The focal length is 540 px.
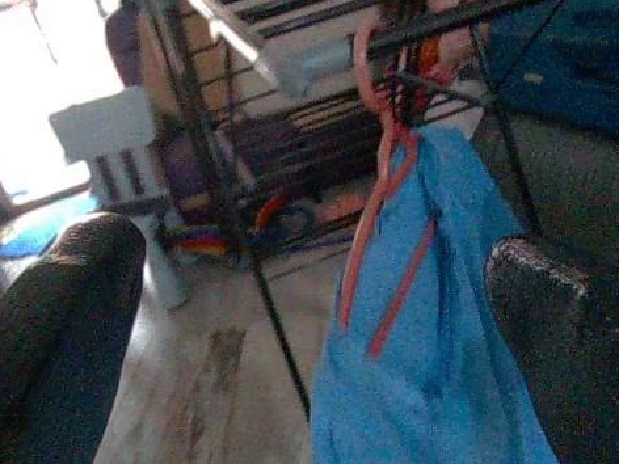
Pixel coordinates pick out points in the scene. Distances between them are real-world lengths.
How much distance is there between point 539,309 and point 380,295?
275 mm

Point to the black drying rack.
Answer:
(255,4)

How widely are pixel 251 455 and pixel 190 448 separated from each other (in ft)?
0.449

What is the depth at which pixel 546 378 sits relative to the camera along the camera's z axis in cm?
8.6

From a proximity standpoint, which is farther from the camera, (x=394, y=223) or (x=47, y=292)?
(x=394, y=223)

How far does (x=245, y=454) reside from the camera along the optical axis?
107.1 cm

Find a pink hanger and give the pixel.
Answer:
(383, 116)

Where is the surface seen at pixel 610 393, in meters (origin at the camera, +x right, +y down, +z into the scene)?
(0.039, 0.021, 0.072)

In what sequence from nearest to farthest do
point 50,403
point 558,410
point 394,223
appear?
point 50,403, point 558,410, point 394,223

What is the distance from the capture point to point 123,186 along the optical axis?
63.04 inches

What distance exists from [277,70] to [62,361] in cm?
29.6

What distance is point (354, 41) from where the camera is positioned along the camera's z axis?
330mm

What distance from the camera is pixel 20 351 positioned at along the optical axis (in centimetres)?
6.2

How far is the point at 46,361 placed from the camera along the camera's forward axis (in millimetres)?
62

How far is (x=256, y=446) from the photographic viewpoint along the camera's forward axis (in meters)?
1.081

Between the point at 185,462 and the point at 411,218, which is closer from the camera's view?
the point at 411,218

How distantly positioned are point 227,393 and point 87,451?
1.200 metres

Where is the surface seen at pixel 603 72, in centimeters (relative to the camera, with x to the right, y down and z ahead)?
(50.5, -27.5, 92.9)

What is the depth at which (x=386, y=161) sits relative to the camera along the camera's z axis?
15.73 inches

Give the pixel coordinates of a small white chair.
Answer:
(116, 150)
